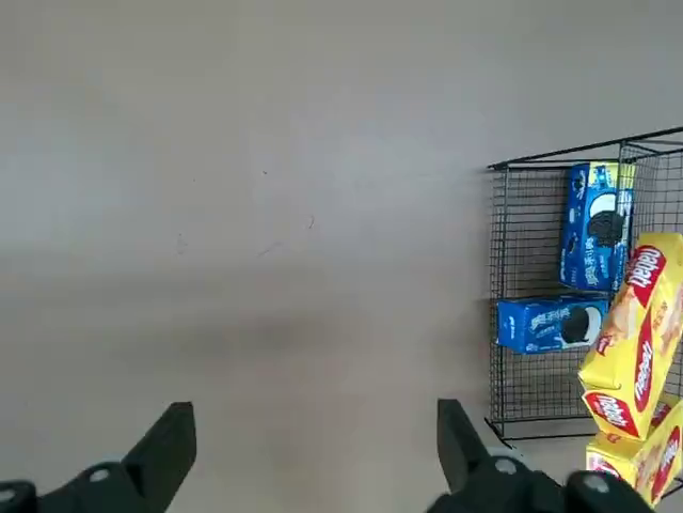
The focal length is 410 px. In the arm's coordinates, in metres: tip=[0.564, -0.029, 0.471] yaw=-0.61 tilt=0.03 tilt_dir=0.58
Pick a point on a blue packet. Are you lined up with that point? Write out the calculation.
Blue packet: at (535, 325)
Spot straight below the gripper: (335, 267)
Gap right in the image ≈ 0.252 m
Gap up in the image ≈ -0.064 m
Image right, in the arm's axes = (cos(yaw), sin(yaw)) = (cos(-0.61), sin(-0.61)) = (0.820, -0.573)
Image up, in the arm's axes = (-sin(yaw), cos(yaw)) = (0.573, 0.820)
Move = gap right × image right + gap up × image up = 0.252 × (0.820, -0.573) + (-0.064) × (0.573, 0.820) = (0.170, -0.197) m
Target = tip + move = (0.564, -0.029) + (0.170, -0.197) = (0.734, -0.226) m
Length of the move = √(0.170² + (-0.197)²) = 0.260 m
Lined up (within 0.02 m)? 0.260 ≥ 0.02, so no
